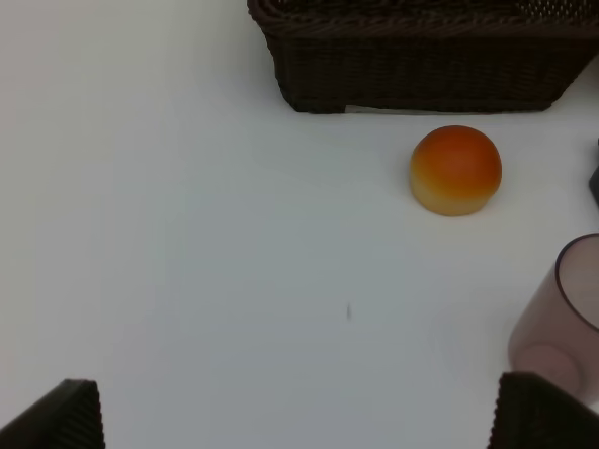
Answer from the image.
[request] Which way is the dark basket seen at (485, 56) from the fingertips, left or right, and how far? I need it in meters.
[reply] right 0.150 meters
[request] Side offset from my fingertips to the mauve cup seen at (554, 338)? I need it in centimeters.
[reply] right 14.2 centimeters
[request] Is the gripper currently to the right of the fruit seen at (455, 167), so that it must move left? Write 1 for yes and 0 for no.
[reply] 0
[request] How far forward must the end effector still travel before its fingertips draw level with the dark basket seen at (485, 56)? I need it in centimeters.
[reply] roughly 37.4 centimeters
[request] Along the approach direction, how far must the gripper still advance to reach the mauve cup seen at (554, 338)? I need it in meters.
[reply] roughly 0.178 meters
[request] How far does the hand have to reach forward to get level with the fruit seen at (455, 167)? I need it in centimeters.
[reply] roughly 32.4 centimeters
